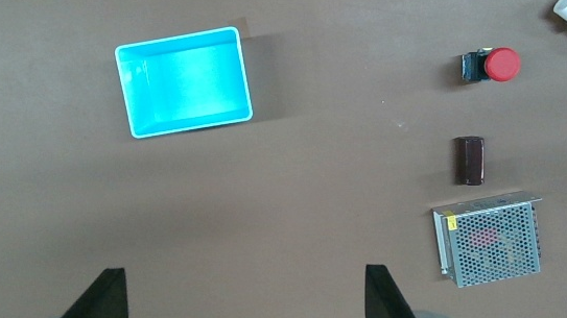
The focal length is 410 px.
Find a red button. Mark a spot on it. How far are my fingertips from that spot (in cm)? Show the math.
Where the fingertips would meet: at (248, 276), depth ≈ 16.4 cm
Red button: at (503, 60), depth ≈ 45.6 cm
Ahead = object depth − fingertip depth = 45.6 − 16.4 = 29.2 cm
Right of the fingertips ≈ 27.1 cm
Down from the fingertips ≈ -13.3 cm
Total distance = √(ahead² + right² + down²) = √(29.2² + 27.1² + (-13.3)²) = 42.0 cm
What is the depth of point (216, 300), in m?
0.566
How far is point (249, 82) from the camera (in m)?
0.534
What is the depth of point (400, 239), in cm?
55.5
